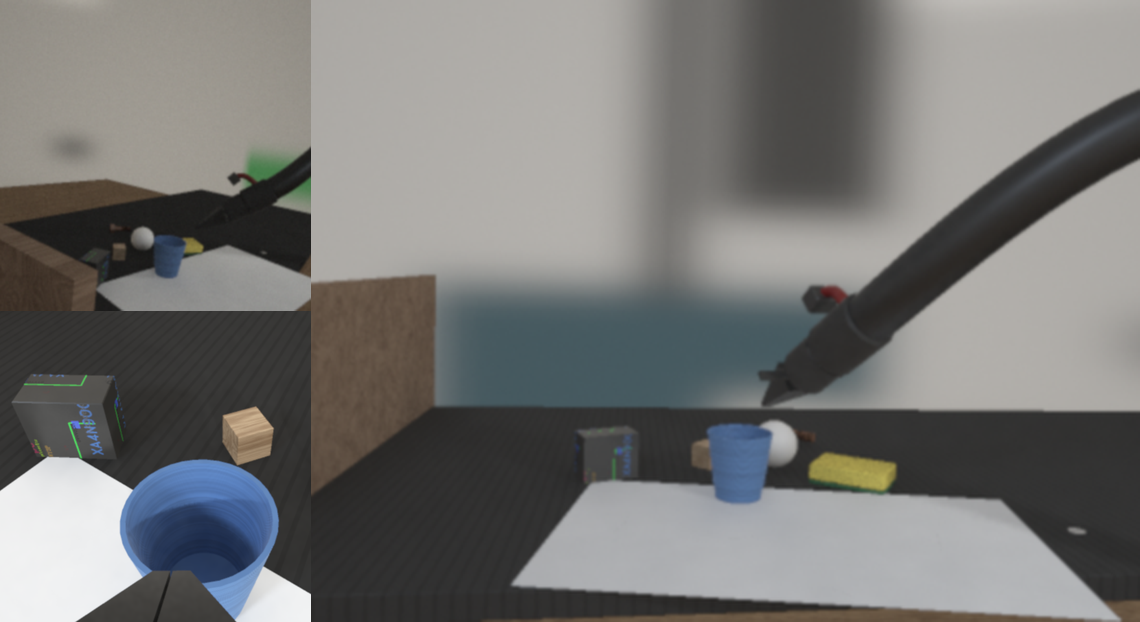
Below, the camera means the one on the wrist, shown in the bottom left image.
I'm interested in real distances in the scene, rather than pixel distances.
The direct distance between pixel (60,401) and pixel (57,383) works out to 2.7 centimeters.
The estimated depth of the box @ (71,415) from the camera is 33.5 centimeters.
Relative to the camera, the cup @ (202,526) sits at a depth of 26.4 centimeters.
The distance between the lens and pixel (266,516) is 21.0 centimeters.
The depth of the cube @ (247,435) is 32.1 centimeters.
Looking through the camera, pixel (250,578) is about 18.8 centimeters away.
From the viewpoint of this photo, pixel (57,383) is 34.8 centimeters away.
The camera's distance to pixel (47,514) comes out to 32.9 centimeters.
